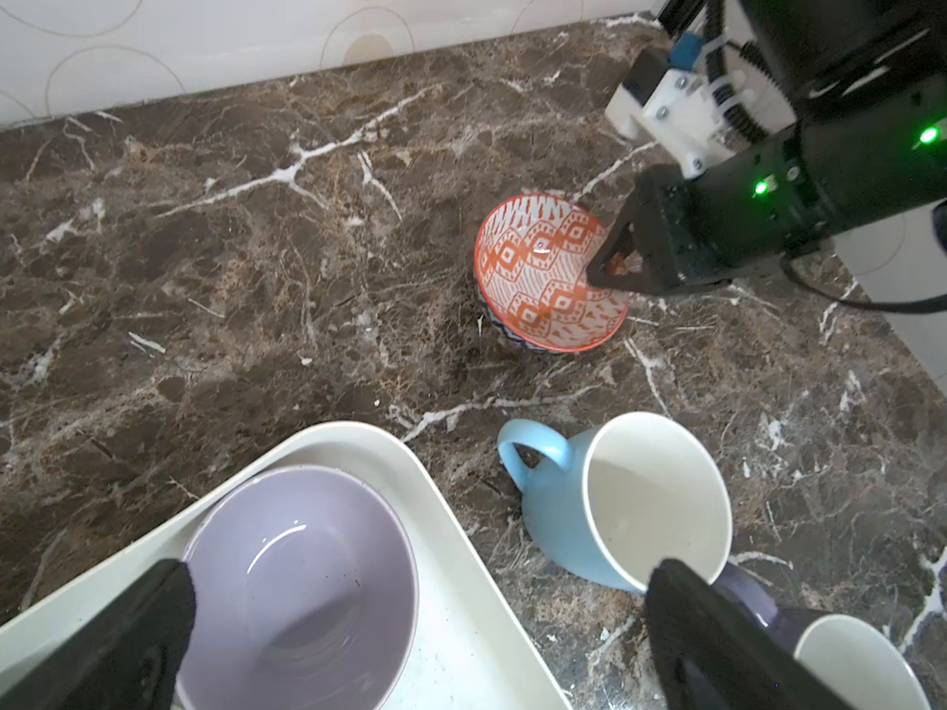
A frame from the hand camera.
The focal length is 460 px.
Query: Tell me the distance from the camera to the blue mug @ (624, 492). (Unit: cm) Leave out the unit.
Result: 30.2
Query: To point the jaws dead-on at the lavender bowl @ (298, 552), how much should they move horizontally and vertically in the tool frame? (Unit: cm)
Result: left 6.5 and down 13.3
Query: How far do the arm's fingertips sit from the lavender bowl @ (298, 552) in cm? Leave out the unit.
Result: 18.8
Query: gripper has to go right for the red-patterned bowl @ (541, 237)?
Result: Yes.
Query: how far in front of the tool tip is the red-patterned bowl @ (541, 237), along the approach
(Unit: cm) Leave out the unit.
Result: 29.3
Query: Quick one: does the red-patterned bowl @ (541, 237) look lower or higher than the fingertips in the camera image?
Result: Higher.
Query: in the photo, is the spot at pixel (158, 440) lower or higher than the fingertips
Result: Higher.
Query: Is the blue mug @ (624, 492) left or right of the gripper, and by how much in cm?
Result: right 13.6
